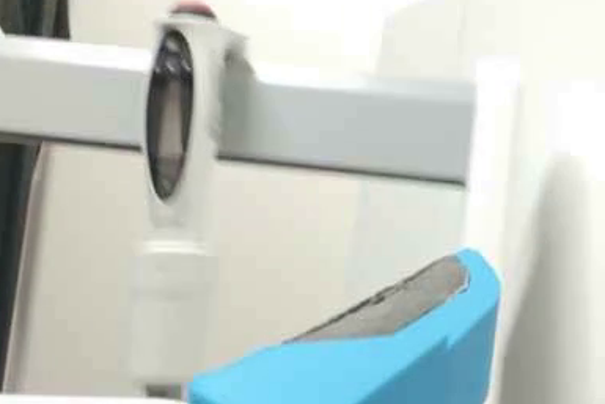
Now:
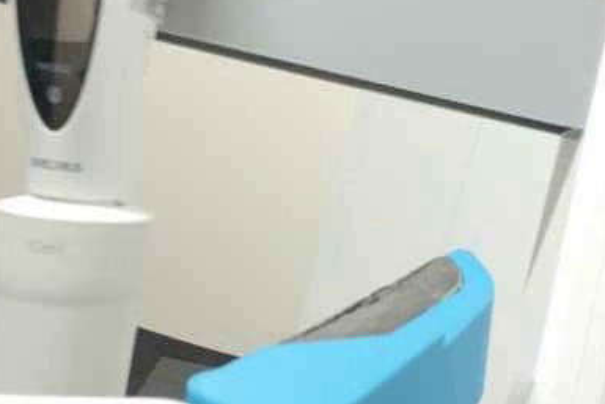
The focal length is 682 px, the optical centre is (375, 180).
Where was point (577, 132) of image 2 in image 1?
[467, 187]
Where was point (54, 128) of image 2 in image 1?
[167, 203]
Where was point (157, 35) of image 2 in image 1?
[216, 157]
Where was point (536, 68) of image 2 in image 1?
[437, 149]
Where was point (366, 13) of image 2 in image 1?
[336, 130]
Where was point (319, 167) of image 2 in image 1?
[341, 303]
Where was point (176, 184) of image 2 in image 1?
[213, 334]
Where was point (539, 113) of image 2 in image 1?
[442, 175]
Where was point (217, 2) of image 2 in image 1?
[250, 133]
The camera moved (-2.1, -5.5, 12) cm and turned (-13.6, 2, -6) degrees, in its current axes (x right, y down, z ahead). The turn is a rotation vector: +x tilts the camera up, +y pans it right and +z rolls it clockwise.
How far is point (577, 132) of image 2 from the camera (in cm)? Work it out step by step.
Same point in image 1: (467, 187)
Lens distortion: small
Without the rotation = (467, 187) rotated by (13.6, -2, 6) degrees = (452, 32)
Parallax in x = 452 - 577 = -125 px
Pixels from centre = 452 - 375 = 77 px
Depth = (focal length × move right - pixels from centre × move ahead) / parallax = (682 × (-2.1) - 77 × 12) / (-125) = (-1432.2 - 924) / (-125) = -2356.2 / (-125) = 18.8 cm
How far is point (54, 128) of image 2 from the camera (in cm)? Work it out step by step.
Same point in image 1: (167, 203)
Lens distortion: small
Without the rotation = (167, 203) rotated by (13.6, -2, 6) degrees = (143, 14)
Parallax in y = 14 - 128 = -114 px
Pixels from centre = 14 - 180 = -166 px
Depth = (focal length × move down - pixels from centre × move ahead) / parallax = (682 × (-5.5) - (-166) × 12) / (-114) = (-3751 - (-1992)) / (-114) = -1759 / (-114) = 15.4 cm
